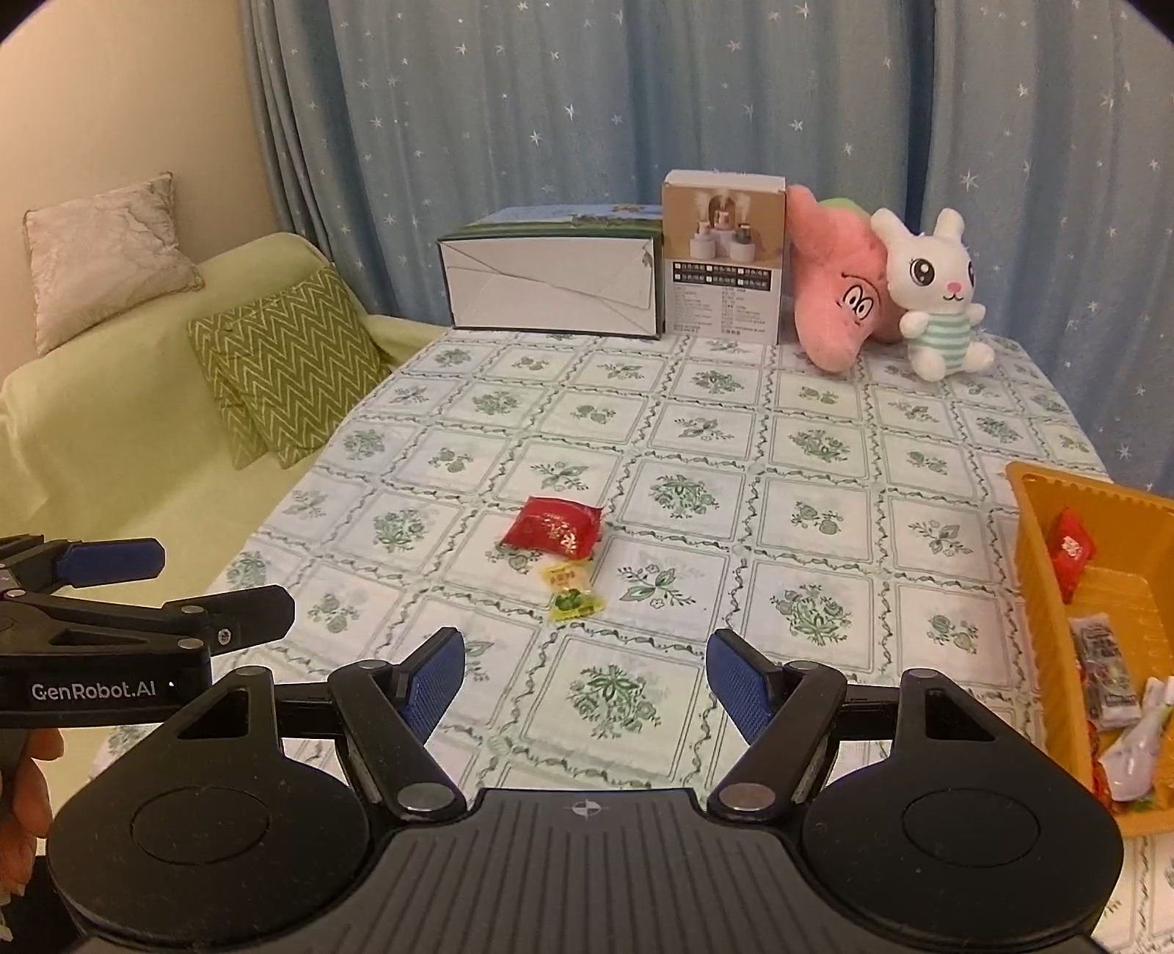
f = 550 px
Not the length, the width: how wide is the red snack packet @ (x=552, y=525)?
[A] 2.4 cm
[B] 1.6 cm
[C] 3.6 cm
C

Measure the red snack packet @ (x=552, y=525) for me, longest side.
[A] 10.1 cm
[B] 5.6 cm
B

